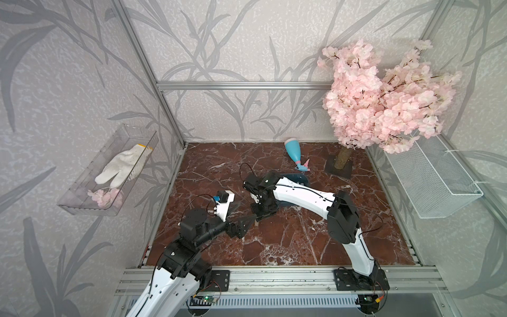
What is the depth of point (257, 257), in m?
0.809
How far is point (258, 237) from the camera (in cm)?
86.3
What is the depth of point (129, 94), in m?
0.804
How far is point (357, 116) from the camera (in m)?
0.666
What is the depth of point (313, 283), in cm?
74.6
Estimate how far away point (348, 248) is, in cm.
58.9
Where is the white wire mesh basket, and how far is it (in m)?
(441, 190), 0.612 m
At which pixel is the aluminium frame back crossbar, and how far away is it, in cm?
(304, 85), 121.7 cm
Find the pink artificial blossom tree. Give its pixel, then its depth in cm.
(365, 104), 71.6 cm
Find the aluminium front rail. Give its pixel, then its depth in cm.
(417, 279), 76.8 cm
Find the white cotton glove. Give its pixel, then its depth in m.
(123, 166), 0.689 m
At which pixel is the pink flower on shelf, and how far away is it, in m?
(114, 198), 0.568 m
